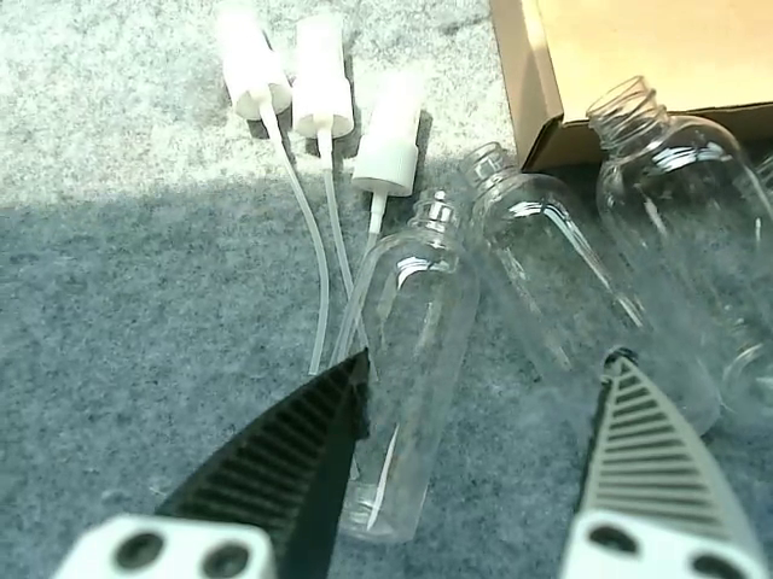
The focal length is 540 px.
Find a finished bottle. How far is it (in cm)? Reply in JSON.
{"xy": [573, 256], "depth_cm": 18.5}
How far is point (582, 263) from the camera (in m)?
0.184
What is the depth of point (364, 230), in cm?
21.1
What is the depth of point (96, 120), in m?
0.223
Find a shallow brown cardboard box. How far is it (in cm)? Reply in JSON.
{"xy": [702, 51], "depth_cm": 21.4}
